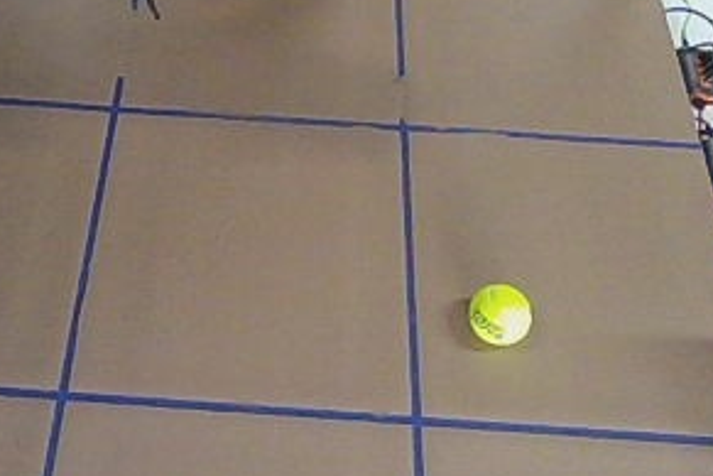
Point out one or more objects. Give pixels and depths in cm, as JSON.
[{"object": "yellow tennis ball", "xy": [501, 312], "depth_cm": 101.4}]
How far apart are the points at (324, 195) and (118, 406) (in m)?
0.373
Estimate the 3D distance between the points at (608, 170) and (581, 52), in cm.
20.7
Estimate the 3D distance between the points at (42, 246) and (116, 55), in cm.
32.2
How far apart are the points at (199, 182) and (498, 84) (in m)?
0.452
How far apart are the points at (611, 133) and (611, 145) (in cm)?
2.0
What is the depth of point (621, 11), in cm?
136.4
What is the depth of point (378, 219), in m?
1.158
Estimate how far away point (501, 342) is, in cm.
103.0
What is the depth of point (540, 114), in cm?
125.8
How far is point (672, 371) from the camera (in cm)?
104.0
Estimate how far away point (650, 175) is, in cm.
119.5
